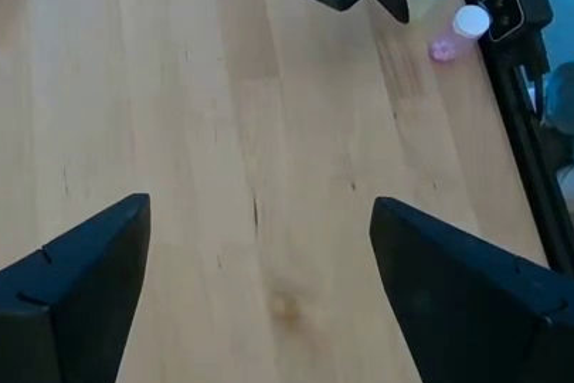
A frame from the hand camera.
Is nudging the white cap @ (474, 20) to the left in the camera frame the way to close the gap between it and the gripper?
yes
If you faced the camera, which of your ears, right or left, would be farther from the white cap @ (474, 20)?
right
